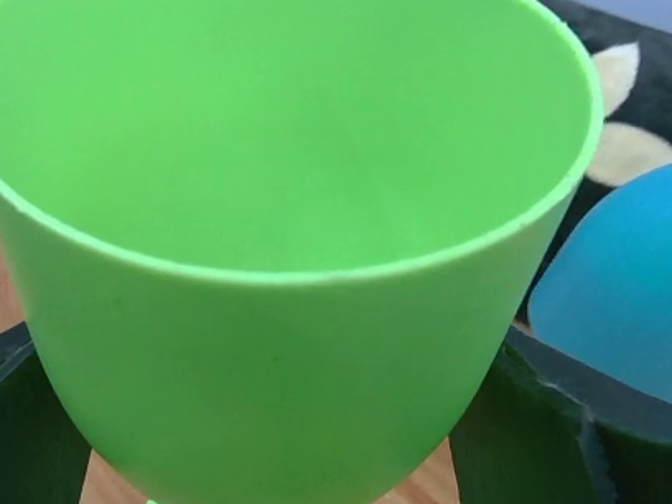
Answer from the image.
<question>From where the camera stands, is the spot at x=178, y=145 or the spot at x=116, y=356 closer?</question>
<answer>Going with the spot at x=116, y=356.</answer>
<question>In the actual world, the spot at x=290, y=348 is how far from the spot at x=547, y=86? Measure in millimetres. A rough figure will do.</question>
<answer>That's roughly 57 mm.</answer>
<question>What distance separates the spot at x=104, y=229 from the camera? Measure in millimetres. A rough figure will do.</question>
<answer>Its depth is about 119 mm.</answer>
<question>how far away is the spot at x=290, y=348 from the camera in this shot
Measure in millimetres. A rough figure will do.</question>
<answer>It's 61 mm away.</answer>
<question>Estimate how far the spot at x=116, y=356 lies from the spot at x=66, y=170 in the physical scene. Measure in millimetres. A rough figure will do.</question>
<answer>49 mm</answer>
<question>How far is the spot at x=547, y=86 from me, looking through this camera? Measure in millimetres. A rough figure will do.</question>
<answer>Close to 92 mm.</answer>
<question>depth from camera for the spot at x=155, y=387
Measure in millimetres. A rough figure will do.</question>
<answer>It's 70 mm away.</answer>
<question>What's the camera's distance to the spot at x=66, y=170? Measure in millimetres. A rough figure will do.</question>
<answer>Its depth is about 104 mm.</answer>
